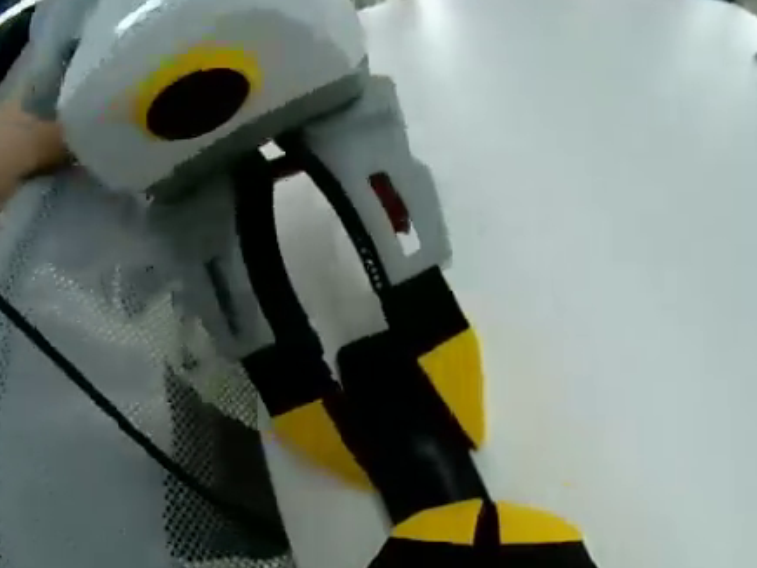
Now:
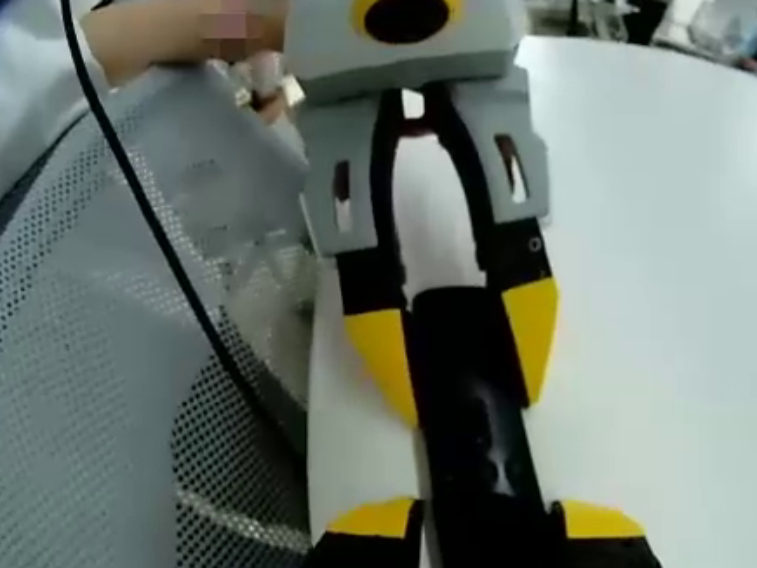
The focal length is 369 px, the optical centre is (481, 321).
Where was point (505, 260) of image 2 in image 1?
[411, 324]
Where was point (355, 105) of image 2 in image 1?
[207, 188]
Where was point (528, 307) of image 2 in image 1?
[449, 367]
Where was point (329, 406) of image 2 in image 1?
[292, 489]
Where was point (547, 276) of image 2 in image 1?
[463, 328]
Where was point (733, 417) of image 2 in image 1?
[699, 407]
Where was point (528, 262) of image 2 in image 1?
[437, 320]
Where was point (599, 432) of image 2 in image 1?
[557, 458]
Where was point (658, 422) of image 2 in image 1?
[618, 433]
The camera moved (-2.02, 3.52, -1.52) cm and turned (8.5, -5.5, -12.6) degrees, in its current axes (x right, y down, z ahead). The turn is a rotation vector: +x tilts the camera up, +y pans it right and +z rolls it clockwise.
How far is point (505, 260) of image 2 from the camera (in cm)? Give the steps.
Same point in image 1: (411, 324)
Lens distortion: small
With the camera's turn undone = (411, 324) rotated by (-8.5, 5.5, 12.6) degrees = (441, 367)
Disparity in y = 367 - 260 = 107 px
Pixels from centre = 367 - 321 = 46 px
Depth = (focal length × move down - pixels from centre × move ahead) / disparity = (369 × 3.52 - 46 × (-1.52)) / 107 = (1298.88 - (-69.92)) / 107 = 1368.8 / 107 = 12.8 cm
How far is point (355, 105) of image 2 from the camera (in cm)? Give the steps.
Same point in image 1: (207, 188)
Lens distortion: too large to triangulate
Estimated depth ≈ 10.8 cm
